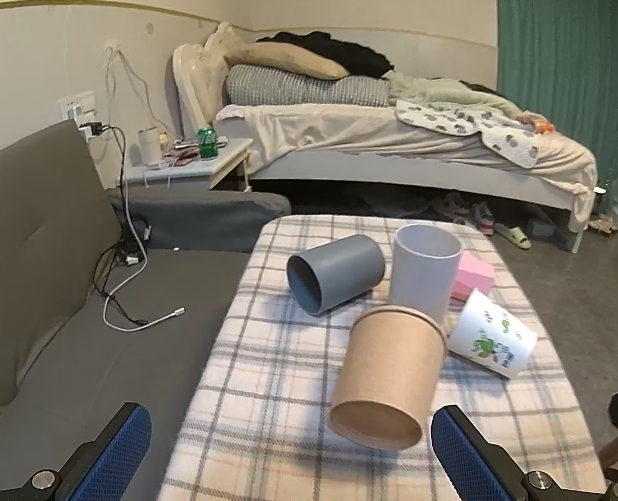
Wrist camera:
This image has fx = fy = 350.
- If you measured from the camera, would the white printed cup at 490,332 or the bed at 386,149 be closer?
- the white printed cup
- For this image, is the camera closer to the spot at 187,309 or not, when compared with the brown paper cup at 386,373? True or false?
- false
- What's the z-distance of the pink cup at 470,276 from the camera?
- 38.0 cm
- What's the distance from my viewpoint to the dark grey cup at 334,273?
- 36.7 cm
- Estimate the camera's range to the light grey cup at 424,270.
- 31.6 cm
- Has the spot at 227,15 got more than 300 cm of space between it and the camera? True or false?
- false
